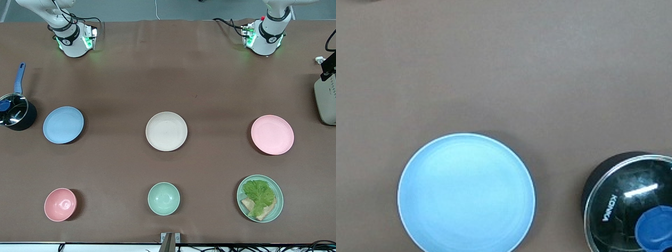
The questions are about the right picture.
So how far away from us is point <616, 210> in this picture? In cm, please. 54.8 centimeters
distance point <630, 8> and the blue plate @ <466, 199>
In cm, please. 35.9 centimeters
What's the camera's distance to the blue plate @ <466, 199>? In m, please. 0.651 meters
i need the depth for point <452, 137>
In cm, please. 63.7 centimeters
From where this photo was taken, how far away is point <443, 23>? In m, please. 0.636 meters
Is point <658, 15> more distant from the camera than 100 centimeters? no
